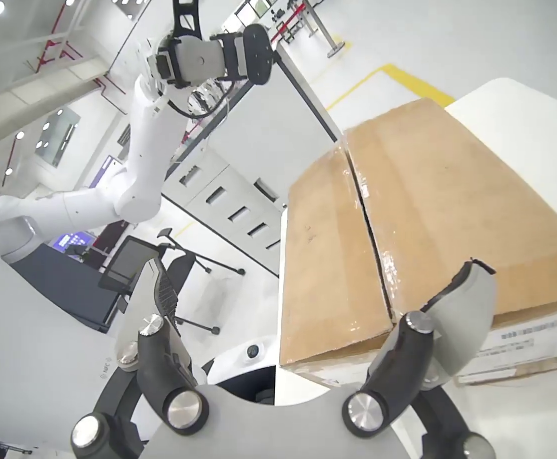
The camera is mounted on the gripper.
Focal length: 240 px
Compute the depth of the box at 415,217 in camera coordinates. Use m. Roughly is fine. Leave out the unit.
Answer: 0.21
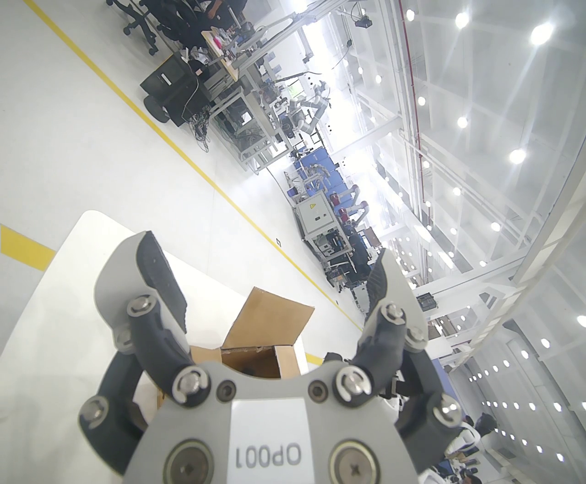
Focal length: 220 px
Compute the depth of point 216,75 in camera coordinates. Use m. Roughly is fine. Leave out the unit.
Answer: 2.41
